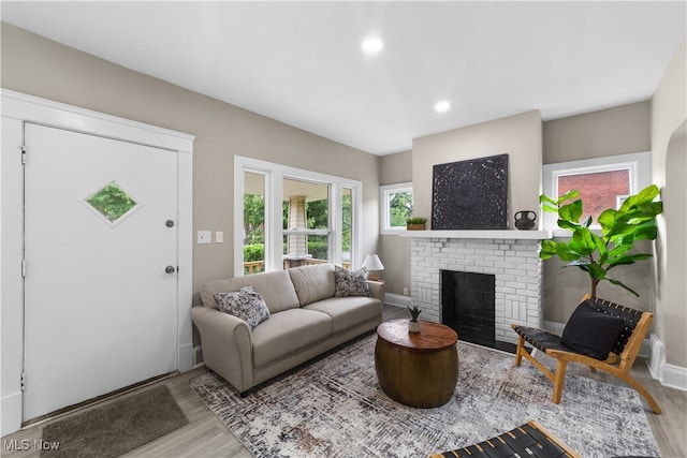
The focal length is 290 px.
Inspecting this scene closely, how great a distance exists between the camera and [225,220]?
3.15 m

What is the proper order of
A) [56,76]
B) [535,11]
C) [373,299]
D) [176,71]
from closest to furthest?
[535,11]
[56,76]
[176,71]
[373,299]

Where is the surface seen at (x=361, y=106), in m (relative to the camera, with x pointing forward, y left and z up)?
(3.27, -0.20, 1.36)

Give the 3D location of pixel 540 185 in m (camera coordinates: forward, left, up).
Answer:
(3.44, -2.31, 0.52)

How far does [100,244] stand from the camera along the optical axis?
7.67 ft

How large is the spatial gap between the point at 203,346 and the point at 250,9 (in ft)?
8.96

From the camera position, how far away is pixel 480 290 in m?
3.87

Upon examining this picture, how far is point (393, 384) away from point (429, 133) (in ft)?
10.8

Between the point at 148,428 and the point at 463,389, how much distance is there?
7.68 ft

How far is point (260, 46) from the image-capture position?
218 centimetres

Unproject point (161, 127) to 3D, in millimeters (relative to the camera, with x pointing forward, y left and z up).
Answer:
(2670, 1654, 927)

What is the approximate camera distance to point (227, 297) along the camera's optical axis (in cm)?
266

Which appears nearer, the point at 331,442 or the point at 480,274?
the point at 331,442

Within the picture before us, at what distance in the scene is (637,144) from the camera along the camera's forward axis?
319 centimetres

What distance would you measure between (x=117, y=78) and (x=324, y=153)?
97.8 inches

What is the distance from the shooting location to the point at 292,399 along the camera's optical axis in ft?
7.56

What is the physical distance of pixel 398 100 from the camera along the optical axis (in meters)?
3.11

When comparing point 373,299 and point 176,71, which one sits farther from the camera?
point 373,299

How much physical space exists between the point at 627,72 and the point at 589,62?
483 mm

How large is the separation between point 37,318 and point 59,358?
345 mm

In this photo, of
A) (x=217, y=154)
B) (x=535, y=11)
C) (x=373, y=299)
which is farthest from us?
(x=373, y=299)

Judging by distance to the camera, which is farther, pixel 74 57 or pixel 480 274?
pixel 480 274

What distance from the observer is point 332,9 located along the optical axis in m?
1.80
